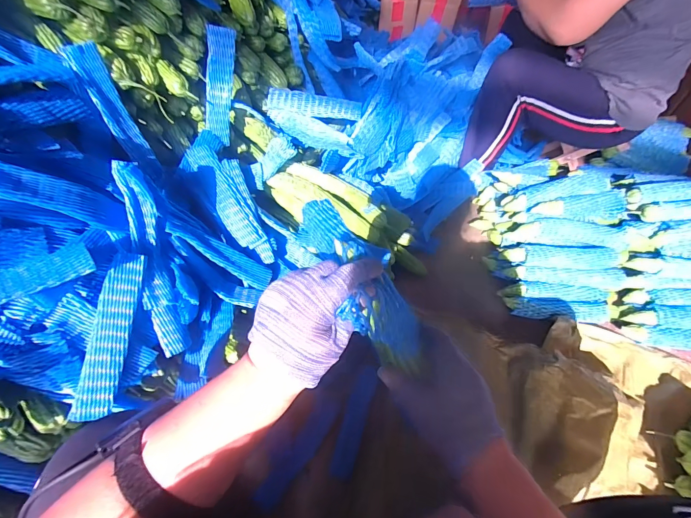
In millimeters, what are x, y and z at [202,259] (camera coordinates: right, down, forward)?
(-276, 2, 650)

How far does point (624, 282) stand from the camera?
0.910 m

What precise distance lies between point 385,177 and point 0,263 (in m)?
0.905

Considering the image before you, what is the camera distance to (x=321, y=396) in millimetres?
762

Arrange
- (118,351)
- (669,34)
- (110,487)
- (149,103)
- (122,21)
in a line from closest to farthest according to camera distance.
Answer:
(110,487), (118,351), (122,21), (149,103), (669,34)

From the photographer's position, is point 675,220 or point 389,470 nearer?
point 389,470

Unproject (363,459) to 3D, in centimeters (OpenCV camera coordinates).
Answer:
(3.7, 41.5, 70.2)

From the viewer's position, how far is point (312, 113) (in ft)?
2.922

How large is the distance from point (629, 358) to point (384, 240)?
2.203 ft

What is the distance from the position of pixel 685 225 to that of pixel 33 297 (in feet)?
4.426

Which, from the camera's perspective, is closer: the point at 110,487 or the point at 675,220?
the point at 110,487

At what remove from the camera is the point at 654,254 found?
35.78 inches

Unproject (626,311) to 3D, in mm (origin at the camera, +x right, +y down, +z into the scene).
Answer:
(723, 135, 885)

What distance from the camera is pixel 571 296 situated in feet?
3.035

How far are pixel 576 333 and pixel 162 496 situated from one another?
0.957 meters

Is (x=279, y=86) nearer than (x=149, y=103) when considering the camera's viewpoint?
No

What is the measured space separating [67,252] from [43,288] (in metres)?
0.057

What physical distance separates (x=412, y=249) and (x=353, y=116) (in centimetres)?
42.2

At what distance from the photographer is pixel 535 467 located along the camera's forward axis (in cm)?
70.1

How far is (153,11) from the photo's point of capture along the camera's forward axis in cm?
67.1

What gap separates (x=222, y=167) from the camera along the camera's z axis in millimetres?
738

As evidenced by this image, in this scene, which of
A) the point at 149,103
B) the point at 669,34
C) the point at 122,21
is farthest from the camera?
the point at 669,34

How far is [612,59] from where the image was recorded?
0.876m
